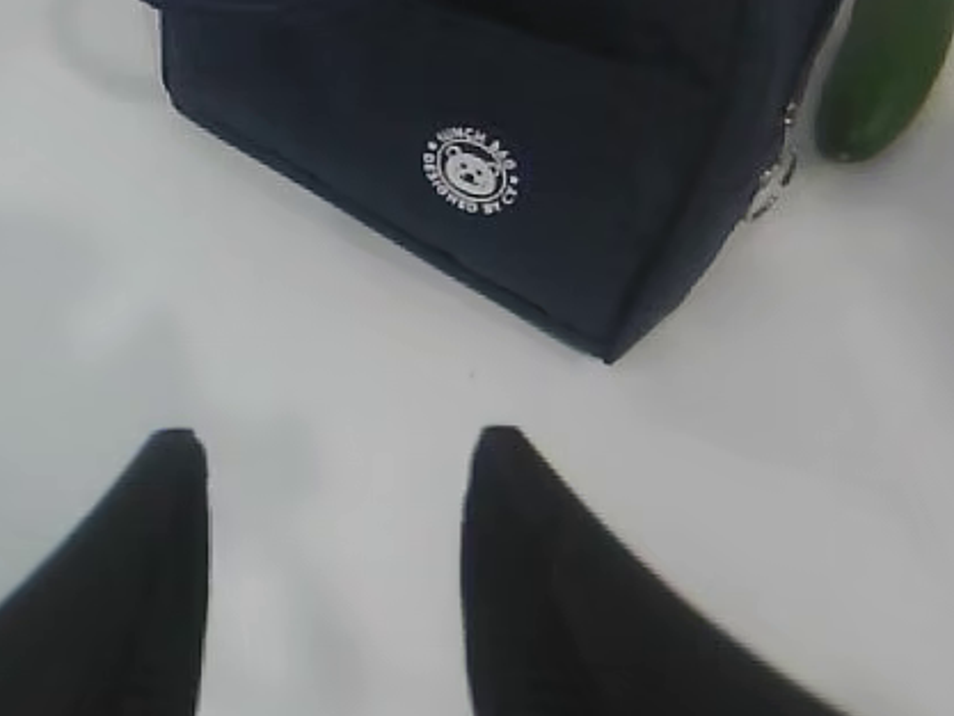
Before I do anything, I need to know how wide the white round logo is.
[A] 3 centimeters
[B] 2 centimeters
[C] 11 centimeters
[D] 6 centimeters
[A] 3 centimeters
